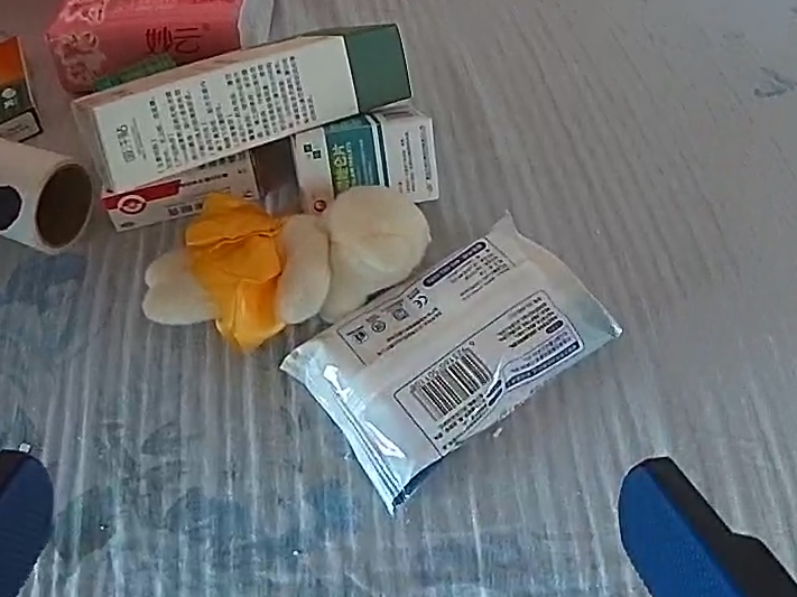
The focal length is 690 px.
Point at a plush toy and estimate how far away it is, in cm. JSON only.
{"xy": [247, 269], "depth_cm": 25.9}
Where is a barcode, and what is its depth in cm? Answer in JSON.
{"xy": [457, 375], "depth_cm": 24.3}
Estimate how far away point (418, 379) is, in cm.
24.5
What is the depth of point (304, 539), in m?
0.231
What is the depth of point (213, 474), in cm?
24.8
